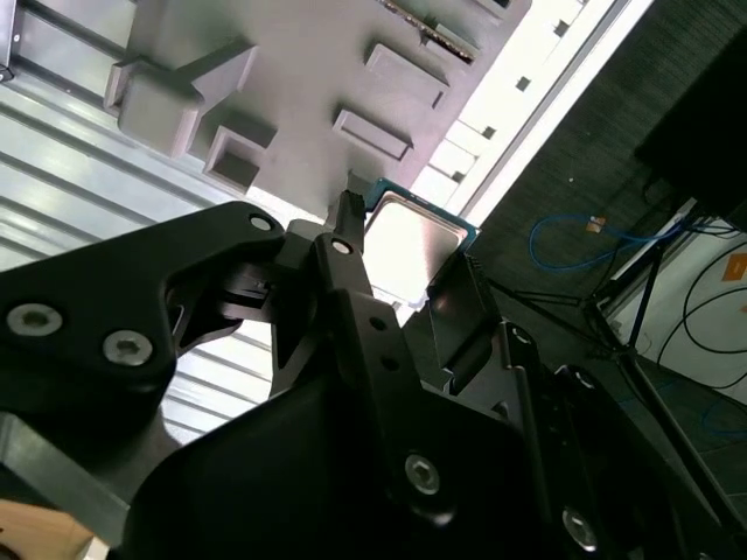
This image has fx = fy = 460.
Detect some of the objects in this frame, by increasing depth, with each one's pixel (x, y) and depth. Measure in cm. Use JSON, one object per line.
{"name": "white panel", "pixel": [43, 44], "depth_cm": 31.0}
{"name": "white panel", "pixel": [467, 138], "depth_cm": 34.5}
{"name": "white panel", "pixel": [448, 158], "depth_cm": 35.4}
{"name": "white panel", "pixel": [85, 172], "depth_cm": 36.0}
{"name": "white panel", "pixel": [432, 184], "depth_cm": 36.6}
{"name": "white panel", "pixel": [19, 187], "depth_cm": 36.7}
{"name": "white panel", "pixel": [64, 240], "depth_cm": 39.4}
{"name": "white panel", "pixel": [50, 250], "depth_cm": 40.0}
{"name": "white panel", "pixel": [259, 331], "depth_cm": 44.9}
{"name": "white panel", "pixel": [257, 359], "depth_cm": 47.0}
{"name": "white panel", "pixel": [200, 365], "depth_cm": 47.3}
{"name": "white panel", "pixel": [184, 390], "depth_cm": 49.4}
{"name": "white panel", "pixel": [182, 414], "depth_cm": 51.5}
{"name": "blue cable", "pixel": [634, 240], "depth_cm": 129.8}

